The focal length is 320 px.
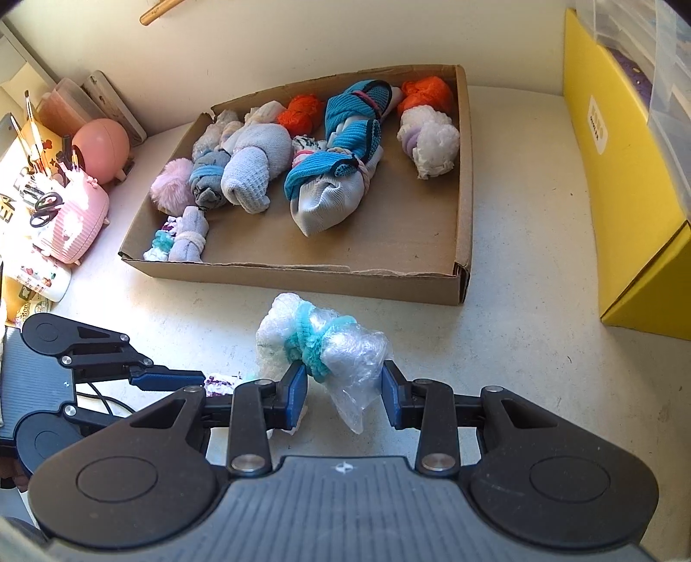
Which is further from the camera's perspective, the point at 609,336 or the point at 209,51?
the point at 209,51

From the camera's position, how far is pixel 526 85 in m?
0.25

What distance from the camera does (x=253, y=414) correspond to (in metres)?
0.08

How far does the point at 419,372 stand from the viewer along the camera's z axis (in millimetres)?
190

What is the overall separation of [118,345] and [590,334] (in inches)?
12.56

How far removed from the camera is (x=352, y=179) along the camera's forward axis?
21.5cm

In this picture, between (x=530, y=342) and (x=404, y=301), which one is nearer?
(x=530, y=342)

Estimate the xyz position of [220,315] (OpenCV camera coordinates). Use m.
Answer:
(-0.102, 0.016, 0.257)

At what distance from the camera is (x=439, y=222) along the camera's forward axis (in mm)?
222

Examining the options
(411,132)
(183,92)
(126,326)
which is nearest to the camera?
(411,132)

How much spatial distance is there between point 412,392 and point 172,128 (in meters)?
0.61

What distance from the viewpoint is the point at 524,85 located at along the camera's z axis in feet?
0.83

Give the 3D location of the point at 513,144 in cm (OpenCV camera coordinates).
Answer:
(15.1, -13.5, 23.4)

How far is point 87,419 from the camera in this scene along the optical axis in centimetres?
12.6

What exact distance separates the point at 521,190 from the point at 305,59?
29.4 centimetres

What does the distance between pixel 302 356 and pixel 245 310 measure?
127mm

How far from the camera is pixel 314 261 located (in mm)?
242

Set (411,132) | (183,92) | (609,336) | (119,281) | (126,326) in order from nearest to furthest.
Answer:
(609,336) → (411,132) → (126,326) → (119,281) → (183,92)

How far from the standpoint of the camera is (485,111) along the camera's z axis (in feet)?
0.85

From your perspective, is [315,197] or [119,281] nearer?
[315,197]

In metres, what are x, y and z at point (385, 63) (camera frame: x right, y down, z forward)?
(0.049, -0.264, 0.294)

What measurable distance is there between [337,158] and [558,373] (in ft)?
0.67

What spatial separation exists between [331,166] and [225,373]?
170 mm
